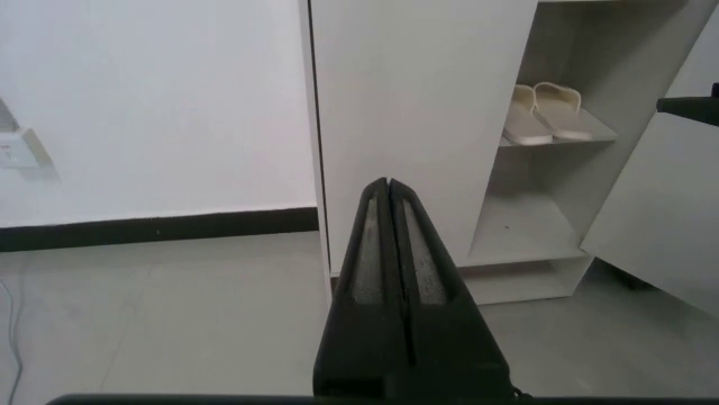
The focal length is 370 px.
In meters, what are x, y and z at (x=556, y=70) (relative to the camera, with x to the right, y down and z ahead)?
(0.427, -0.286, 0.769)

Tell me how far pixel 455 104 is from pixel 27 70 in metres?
0.764

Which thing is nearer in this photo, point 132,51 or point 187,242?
point 132,51

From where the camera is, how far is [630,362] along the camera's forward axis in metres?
0.729

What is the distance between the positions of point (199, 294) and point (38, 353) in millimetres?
312

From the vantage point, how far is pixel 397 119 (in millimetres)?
488

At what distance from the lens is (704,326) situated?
787mm

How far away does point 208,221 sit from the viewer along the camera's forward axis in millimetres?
895

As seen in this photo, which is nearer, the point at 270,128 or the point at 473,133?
the point at 473,133

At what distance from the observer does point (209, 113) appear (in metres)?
0.748

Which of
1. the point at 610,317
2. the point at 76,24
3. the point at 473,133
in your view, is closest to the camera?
the point at 473,133

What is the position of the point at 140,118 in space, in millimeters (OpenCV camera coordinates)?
(-435, -175, 740)

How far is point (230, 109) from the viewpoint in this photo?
0.748 m

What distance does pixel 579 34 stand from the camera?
71.1cm

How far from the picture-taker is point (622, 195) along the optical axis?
62.3 centimetres

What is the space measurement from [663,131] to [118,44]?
918 mm

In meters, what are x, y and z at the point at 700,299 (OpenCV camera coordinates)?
(0.560, 0.154, 0.582)

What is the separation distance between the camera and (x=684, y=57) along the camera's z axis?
1.649 feet

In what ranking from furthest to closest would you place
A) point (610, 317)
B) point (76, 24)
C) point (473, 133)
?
1. point (610, 317)
2. point (76, 24)
3. point (473, 133)

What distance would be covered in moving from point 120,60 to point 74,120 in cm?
17.2

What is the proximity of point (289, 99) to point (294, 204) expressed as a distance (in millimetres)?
266

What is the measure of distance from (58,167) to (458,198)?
2.725 ft

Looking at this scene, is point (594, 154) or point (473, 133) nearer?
point (473, 133)
